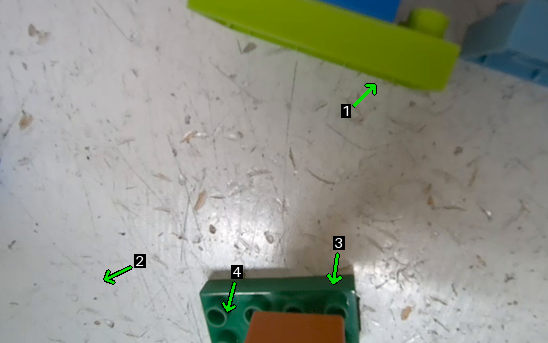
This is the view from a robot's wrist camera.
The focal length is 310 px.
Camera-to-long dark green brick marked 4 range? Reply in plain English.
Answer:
The distance from the camera to the long dark green brick marked 4 is 122 mm.
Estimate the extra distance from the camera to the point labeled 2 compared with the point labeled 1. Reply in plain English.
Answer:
Taking the point labeled 1 as the reference, the point labeled 2 is farther away by 37 mm.
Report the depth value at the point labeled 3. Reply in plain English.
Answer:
The point labeled 3 sits 117 mm from the camera.
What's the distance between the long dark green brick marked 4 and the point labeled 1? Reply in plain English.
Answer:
The straight-line distance between the long dark green brick marked 4 and the point labeled 1 is 97 mm.
